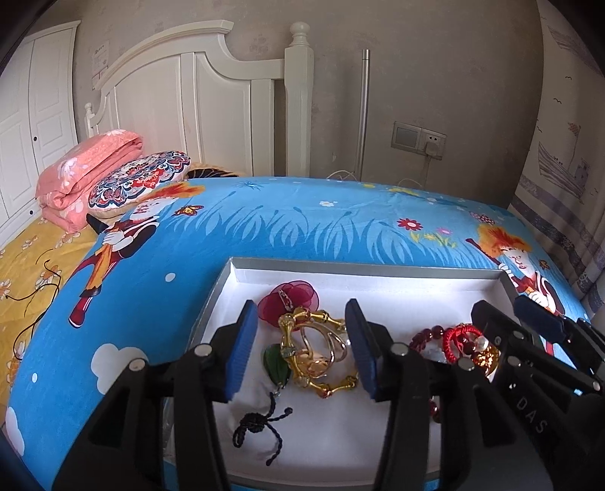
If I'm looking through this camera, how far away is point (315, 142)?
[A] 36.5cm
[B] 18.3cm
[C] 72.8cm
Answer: [C]
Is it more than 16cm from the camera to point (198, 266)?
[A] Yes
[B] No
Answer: [A]
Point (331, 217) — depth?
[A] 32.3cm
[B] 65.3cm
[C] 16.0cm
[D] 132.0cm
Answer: [A]
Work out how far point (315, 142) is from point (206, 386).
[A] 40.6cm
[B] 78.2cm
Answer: [B]
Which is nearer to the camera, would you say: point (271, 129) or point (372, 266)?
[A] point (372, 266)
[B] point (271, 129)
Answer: [A]
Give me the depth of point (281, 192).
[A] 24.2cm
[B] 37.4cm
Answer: [B]
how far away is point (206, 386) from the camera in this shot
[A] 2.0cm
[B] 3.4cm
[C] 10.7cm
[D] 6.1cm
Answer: [D]
